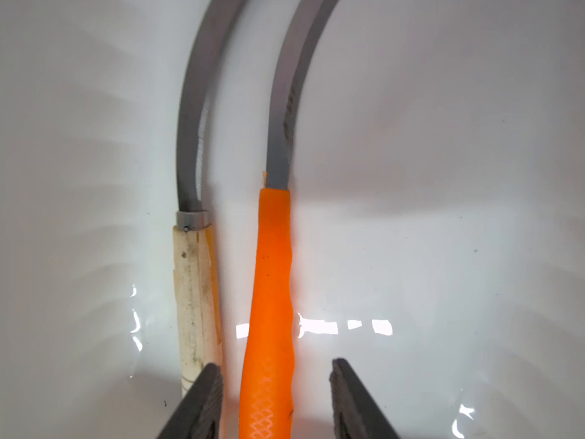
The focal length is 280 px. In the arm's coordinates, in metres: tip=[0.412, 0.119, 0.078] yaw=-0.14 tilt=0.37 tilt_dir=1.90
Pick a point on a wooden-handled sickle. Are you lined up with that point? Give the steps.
Wooden-handled sickle: at (195, 289)
Where the gripper would land: (296, 312)
Gap right in the picture: about -0.053 m
Gap up in the picture: about 0.010 m
Picture right, in the arm's axes = (cos(yaw), sin(yaw)) = (cos(-0.14), sin(-0.14)) = (0.990, -0.140)
Picture up, in the arm's axes = (-sin(yaw), cos(yaw)) = (0.140, 0.990)
Move = gap right * picture right + gap up * picture up = -0.053 * (0.990, -0.140) + 0.010 * (0.140, 0.990) = (-0.051, 0.017) m
Target = tip + move = (0.412, 0.119) + (-0.051, 0.017) = (0.361, 0.136) m
Distance to move = sqrt((-0.051)^2 + 0.017^2) = 0.054 m
Lined up (within 0.02 m)? 0.054 >= 0.02, so no
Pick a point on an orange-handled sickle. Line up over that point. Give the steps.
Orange-handled sickle: at (269, 324)
Where the gripper would land: (296, 312)
Gap right in the picture: about -0.013 m
Gap up in the picture: about -0.004 m
Picture right, in the arm's axes = (cos(yaw), sin(yaw)) = (cos(-0.14), sin(-0.14)) = (0.990, -0.140)
Picture up, in the arm's axes = (-sin(yaw), cos(yaw)) = (0.140, 0.990)
Move = gap right * picture right + gap up * picture up = -0.013 * (0.990, -0.140) + (-0.004) * (0.140, 0.990) = (-0.013, -0.002) m
Target = tip + move = (0.412, 0.119) + (-0.013, -0.002) = (0.399, 0.117) m
Distance to move = sqrt((-0.013)^2 + (-0.002)^2) = 0.013 m
Lined up before the move (within 0.02 m)? 0.013 < 0.02, so yes
